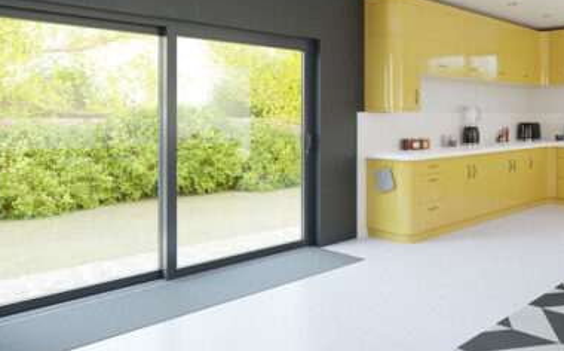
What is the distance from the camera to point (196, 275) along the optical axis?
13.5 ft

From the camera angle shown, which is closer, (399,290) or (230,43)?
(399,290)

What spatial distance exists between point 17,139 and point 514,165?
5.10 meters

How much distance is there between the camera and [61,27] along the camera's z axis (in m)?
3.49

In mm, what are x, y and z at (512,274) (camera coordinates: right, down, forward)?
(1720, 737, 3878)

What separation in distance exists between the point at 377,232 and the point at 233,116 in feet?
6.09

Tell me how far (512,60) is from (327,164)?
10.4 ft

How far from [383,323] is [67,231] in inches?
83.3

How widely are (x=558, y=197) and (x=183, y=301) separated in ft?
17.3

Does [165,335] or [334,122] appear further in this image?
[334,122]

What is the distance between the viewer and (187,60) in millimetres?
4028

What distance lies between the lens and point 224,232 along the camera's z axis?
14.5ft

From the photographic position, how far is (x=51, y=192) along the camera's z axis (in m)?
3.59

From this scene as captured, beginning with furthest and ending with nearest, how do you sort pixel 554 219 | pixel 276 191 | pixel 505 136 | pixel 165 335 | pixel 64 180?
pixel 505 136 → pixel 554 219 → pixel 276 191 → pixel 64 180 → pixel 165 335

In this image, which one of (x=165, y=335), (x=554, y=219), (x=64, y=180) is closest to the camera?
(x=165, y=335)

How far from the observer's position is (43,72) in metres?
3.48

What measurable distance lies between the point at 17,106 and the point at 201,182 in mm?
1358

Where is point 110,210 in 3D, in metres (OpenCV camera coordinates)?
(-1.16, 0.23, 3.84)

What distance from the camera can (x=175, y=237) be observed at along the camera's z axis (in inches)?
159

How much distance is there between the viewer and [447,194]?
5.15m

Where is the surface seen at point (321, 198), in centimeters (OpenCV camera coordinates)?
(36, 20, 484)

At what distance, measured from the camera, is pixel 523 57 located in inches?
256

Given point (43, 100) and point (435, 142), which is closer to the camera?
point (43, 100)
